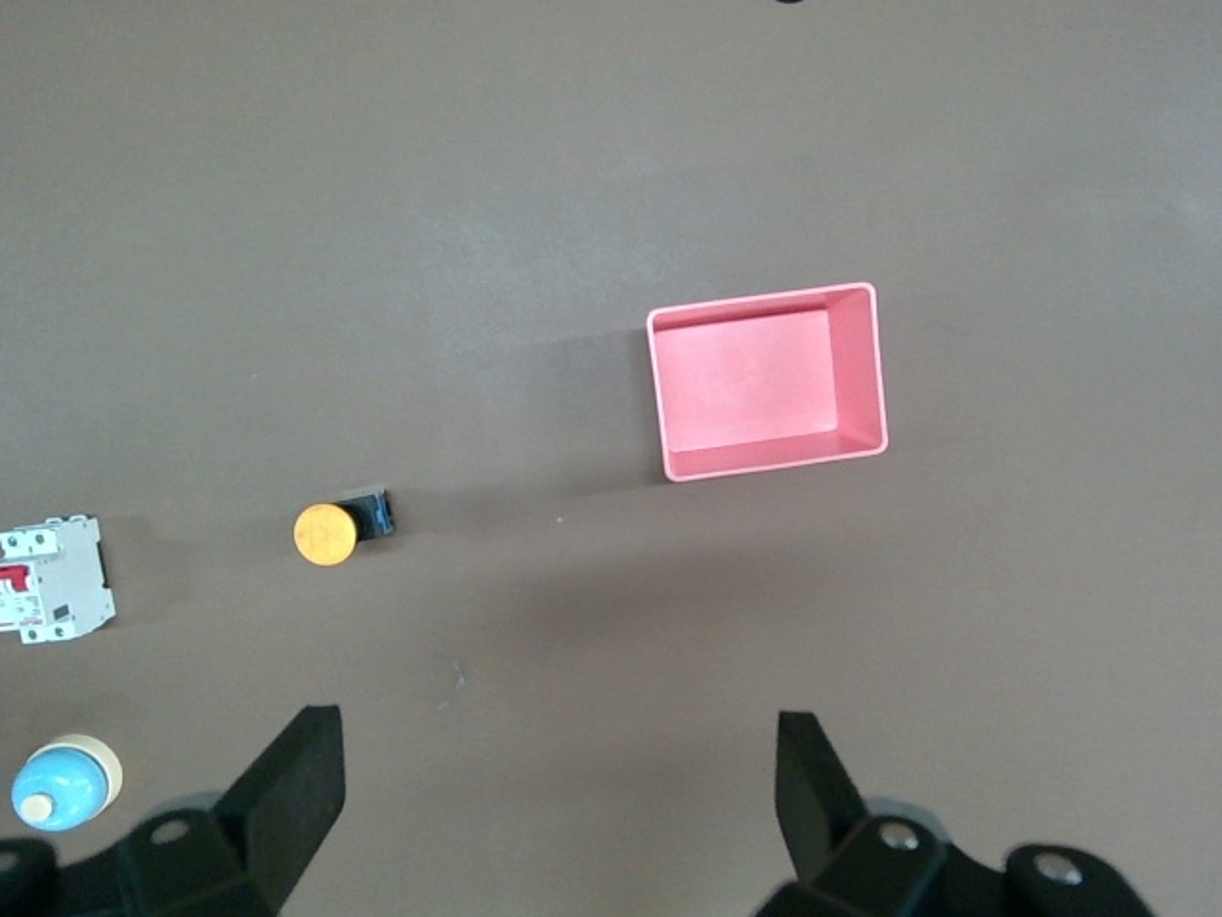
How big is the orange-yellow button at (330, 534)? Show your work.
Actual span ≈ 3.8 cm
Edges: (294, 534), (356, 534)
Span in pixels = 356 - 294 = 62 px
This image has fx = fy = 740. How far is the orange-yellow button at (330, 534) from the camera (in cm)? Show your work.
Distance from the camera = focal length * actual span / span in pixels = 740 * 3.8 / 62 = 45.4 cm
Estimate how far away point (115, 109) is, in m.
0.491
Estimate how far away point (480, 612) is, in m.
0.543
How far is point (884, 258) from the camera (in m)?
0.524
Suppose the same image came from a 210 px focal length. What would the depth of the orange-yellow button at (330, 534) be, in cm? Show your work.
Distance from the camera = focal length * actual span / span in pixels = 210 * 3.8 / 62 = 12.9 cm
